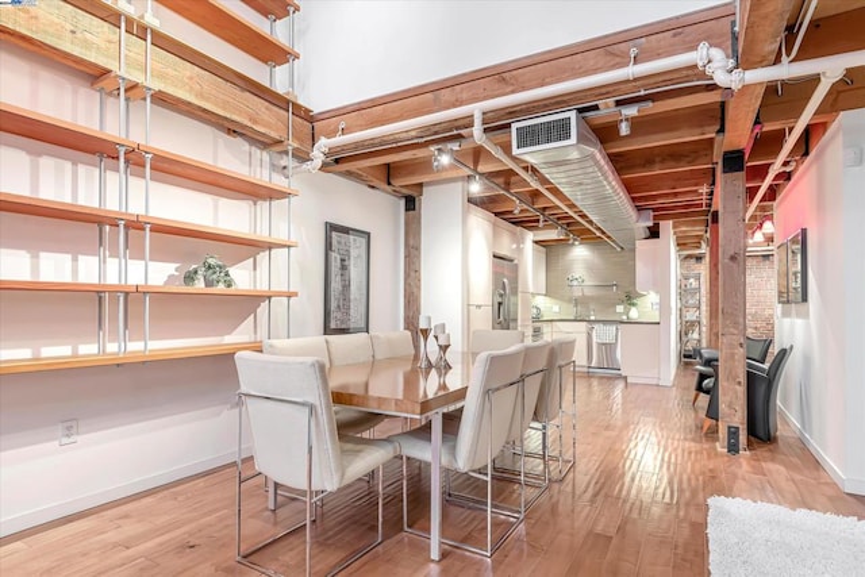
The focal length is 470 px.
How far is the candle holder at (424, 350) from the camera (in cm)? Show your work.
Edge pixels: (424, 327), (426, 368)
Physical size ≈ 26.4 cm
Size in pixels = √((426 − 424)² + (368 − 327)²) = 41 px
Depth = focal length × physical size / size in pixels = 470 × 26.4 / 41 = 302.6 cm
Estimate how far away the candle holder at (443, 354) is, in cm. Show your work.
Edge pixels: (447, 339), (448, 369)
Physical size ≈ 19.5 cm
Size in pixels = √((448 − 447)² + (369 − 339)²) = 30 px
Depth = focal length × physical size / size in pixels = 470 × 19.5 / 30 = 305.5 cm
